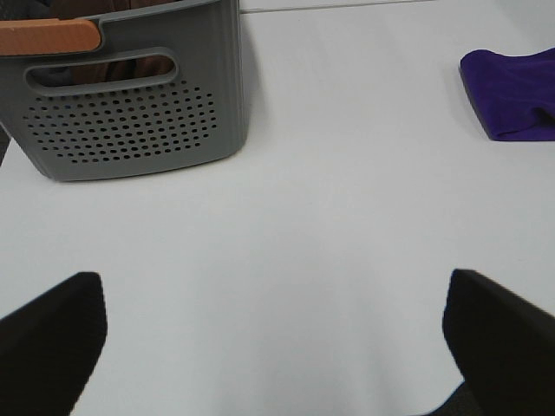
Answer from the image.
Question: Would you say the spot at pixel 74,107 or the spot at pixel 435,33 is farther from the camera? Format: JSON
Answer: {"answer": "spot at pixel 435,33"}

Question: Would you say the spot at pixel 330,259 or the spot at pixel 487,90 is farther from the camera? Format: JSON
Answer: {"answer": "spot at pixel 487,90"}

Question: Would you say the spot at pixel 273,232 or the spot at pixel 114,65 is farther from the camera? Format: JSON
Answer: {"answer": "spot at pixel 273,232"}

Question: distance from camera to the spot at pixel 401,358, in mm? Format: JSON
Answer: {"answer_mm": 350}

